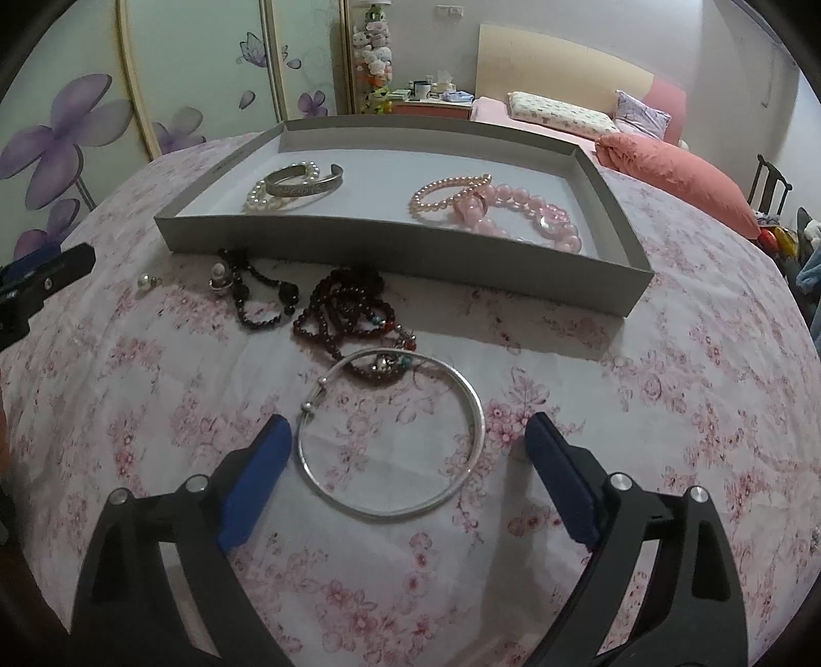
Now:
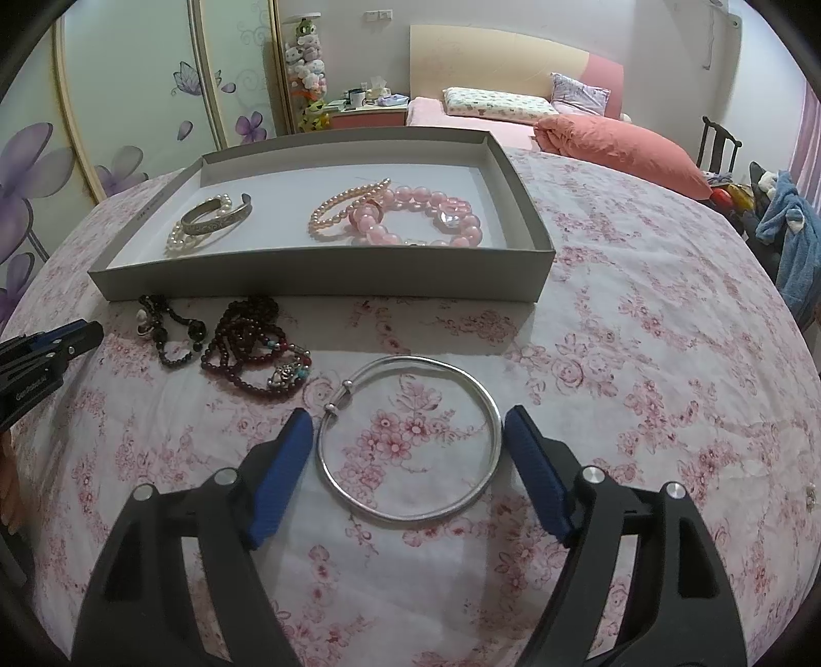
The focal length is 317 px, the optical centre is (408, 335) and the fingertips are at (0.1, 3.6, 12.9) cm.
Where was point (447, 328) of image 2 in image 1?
[553, 329]
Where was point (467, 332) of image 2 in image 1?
[569, 336]
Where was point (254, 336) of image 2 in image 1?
[361, 308]
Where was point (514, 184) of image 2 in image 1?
[607, 202]
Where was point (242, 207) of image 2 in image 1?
[333, 177]
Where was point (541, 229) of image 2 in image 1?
[638, 249]
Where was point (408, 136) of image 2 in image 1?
[500, 136]
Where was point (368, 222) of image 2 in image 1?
[474, 213]
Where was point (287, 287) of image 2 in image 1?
[390, 264]
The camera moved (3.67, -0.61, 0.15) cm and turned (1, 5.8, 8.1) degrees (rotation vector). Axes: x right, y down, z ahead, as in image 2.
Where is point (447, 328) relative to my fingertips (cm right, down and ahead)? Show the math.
Match in image 1: (553, 329)
Lens distortion: too large to triangulate
Depth: about 15.0 cm
Right of the camera = (x - centre x) * depth / focal length = (447 - 408) * 15.0 / 317 = 1.8 cm
Down from the camera = (y - centre y) * depth / focal length = (328 - 335) * 15.0 / 317 = -0.3 cm
From the fingertips = (right, down, depth) - fingertips = (1.8, -0.3, 15.0) - (0.1, 3.6, 12.9) = (1.7, -3.9, 2.1) cm
If I closed now, would that point be between the fingertips? no
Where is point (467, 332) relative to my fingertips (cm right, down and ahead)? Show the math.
Match in image 1: (569, 336)
Lens distortion: too large to triangulate
Depth: about 14.8 cm
Right of the camera = (x - centre x) * depth / focal length = (467 - 408) * 14.8 / 317 = 2.8 cm
Down from the camera = (y - centre y) * depth / focal length = (332 - 335) * 14.8 / 317 = -0.1 cm
From the fingertips = (right, down, depth) - fingertips = (2.8, -0.1, 14.8) - (0.1, 3.6, 12.9) = (2.7, -3.7, 1.9) cm
If I closed now, would that point be between the fingertips? no
